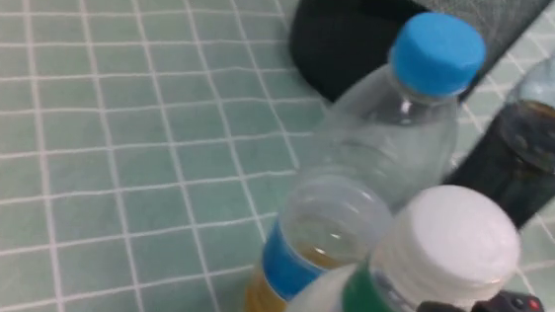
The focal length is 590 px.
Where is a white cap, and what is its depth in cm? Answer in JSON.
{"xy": [448, 251], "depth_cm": 17.2}
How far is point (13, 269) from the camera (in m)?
0.38
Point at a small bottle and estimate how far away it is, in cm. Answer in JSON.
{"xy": [387, 137], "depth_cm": 24.5}
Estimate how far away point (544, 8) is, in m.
0.46
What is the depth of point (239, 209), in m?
0.44
